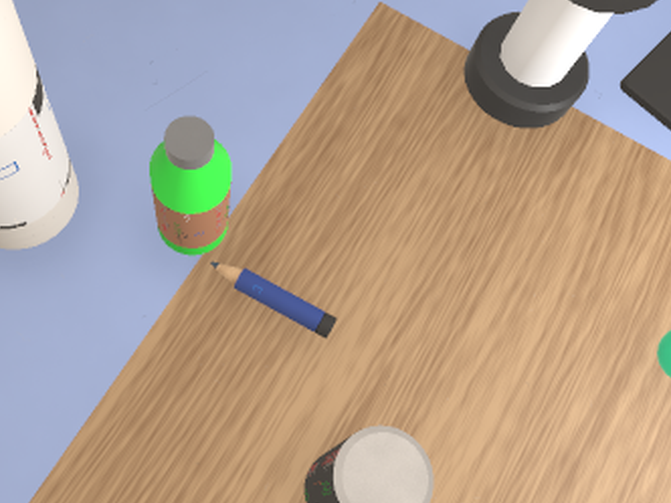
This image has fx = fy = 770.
The marker at <277, 299> has a depth from the camera of 21.5 inches.
The depth of the bottle at <190, 186> is 18.4 inches.
Measured from the camera, the spot at pixel <193, 13> is 25.1 inches away.
The spot at pixel <524, 112> sits 24.4 inches from the camera.
Between the spot at pixel <275, 336> and the spot at pixel <360, 477>, the one that comes first in depth is the spot at pixel <360, 477>.
The actual distance between the spot at pixel <275, 336> and the marker at <277, 299> is close to 1.1 inches.
